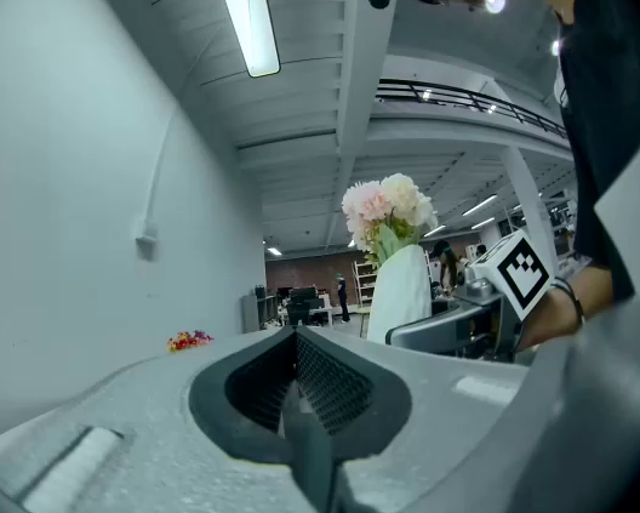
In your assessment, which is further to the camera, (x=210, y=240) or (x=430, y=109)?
(x=430, y=109)

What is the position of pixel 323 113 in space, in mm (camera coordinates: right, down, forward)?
(58, -1405, 1493)

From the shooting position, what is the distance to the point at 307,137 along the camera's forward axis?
5.780ft

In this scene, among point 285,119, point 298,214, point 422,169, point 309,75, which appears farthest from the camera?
point 298,214

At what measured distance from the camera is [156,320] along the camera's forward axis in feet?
2.197

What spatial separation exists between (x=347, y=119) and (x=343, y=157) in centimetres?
64.9

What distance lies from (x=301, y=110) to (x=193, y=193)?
1.259m

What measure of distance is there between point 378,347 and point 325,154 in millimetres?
2074

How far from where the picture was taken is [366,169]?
2406 millimetres

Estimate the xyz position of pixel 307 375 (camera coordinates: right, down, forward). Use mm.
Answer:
(-6, 63, 89)

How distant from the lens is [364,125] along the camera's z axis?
4.893ft

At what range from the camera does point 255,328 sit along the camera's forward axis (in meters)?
1.632

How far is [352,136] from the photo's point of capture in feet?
5.311

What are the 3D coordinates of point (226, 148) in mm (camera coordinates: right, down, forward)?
(-914, -1055, 1467)

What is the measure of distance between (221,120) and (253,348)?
2015 mm

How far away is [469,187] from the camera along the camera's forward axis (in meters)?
3.019

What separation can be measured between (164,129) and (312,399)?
1.315 metres

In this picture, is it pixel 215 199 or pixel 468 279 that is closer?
pixel 468 279

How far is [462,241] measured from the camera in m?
4.096

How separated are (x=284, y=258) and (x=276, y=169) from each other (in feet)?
7.654

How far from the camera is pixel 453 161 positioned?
7.693ft

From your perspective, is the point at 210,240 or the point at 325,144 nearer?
the point at 210,240

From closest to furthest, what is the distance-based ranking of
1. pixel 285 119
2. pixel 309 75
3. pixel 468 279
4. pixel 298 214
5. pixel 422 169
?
pixel 468 279, pixel 309 75, pixel 285 119, pixel 422 169, pixel 298 214
